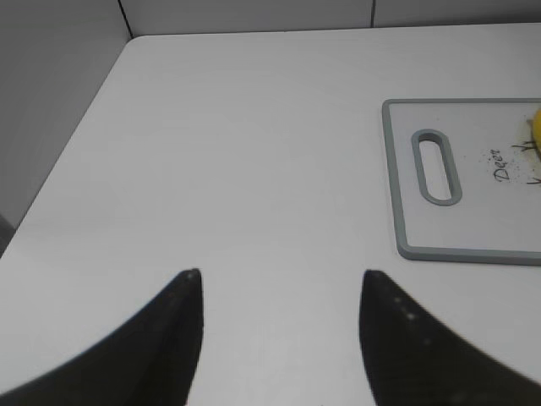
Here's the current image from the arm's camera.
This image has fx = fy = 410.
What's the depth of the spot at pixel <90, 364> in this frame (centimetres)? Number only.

7.2

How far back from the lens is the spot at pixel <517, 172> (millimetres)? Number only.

428

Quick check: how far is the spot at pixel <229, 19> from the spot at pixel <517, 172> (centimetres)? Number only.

47.3

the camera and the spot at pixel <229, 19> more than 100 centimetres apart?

nope

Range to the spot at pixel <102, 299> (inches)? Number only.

15.0

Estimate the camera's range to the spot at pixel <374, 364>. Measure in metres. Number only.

0.104

